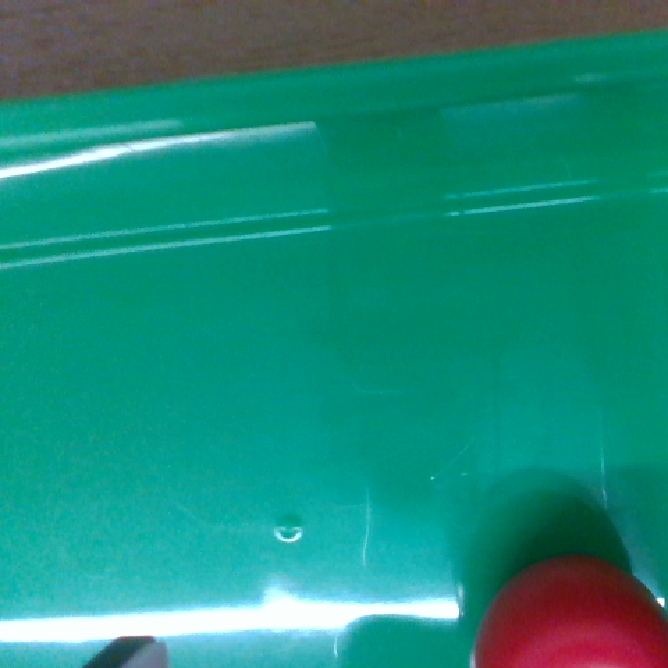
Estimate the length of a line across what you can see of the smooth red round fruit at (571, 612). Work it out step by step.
Physical size ≈ 6.2 cm
Edge pixels: (486, 612), (663, 612)
Size in the image = 663 - 486 = 177 px
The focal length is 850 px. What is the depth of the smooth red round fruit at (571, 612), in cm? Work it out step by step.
Depth = focal length * physical size / size in the image = 850 * 6.2 / 177 = 29.8 cm
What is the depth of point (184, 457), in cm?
32.7
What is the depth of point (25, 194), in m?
0.241
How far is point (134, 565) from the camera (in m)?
0.332
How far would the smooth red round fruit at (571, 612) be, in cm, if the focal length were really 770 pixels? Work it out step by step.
Depth = focal length * physical size / size in the image = 770 * 6.2 / 177 = 27.0 cm
